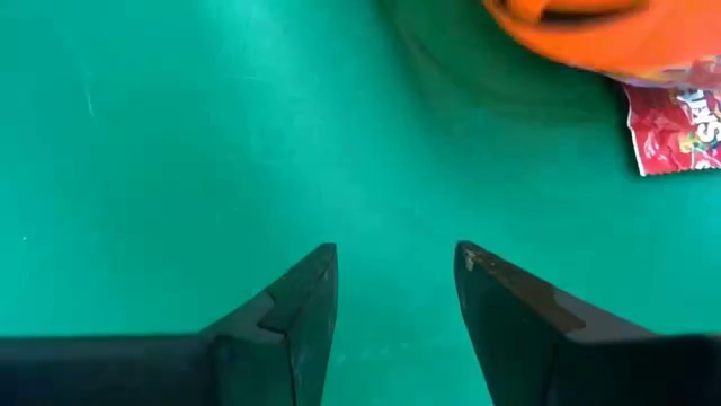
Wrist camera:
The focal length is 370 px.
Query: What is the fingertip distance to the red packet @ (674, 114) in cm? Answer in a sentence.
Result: I'd put it at 18.6 centimeters.
